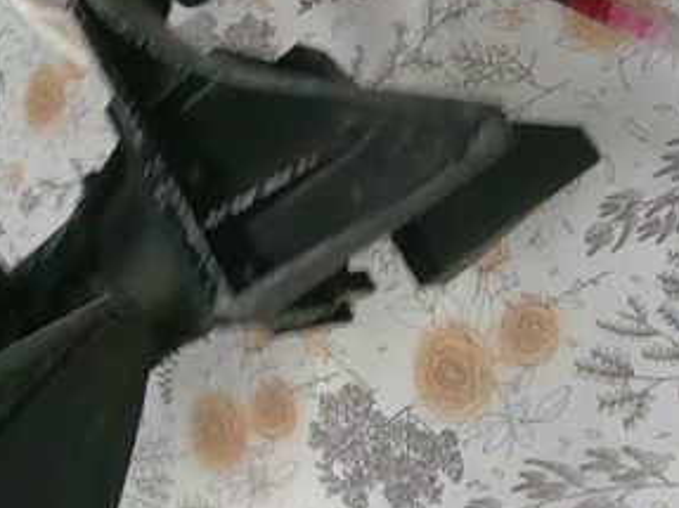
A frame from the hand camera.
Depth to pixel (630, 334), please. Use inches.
15.6in.

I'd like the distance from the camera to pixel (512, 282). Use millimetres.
429mm.

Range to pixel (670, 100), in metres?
0.385m.

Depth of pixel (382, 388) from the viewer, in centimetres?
47.1cm.

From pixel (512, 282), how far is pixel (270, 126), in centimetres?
19.3cm.

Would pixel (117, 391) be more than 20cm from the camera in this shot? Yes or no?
No.

